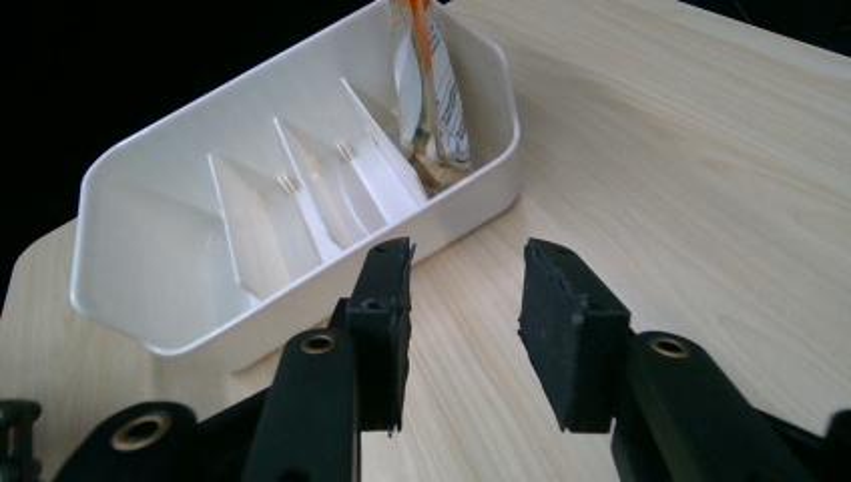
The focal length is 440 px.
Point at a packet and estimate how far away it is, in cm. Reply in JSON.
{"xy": [432, 127], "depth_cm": 23.1}
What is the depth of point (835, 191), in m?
0.213
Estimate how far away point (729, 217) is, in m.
0.222
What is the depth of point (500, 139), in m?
0.265
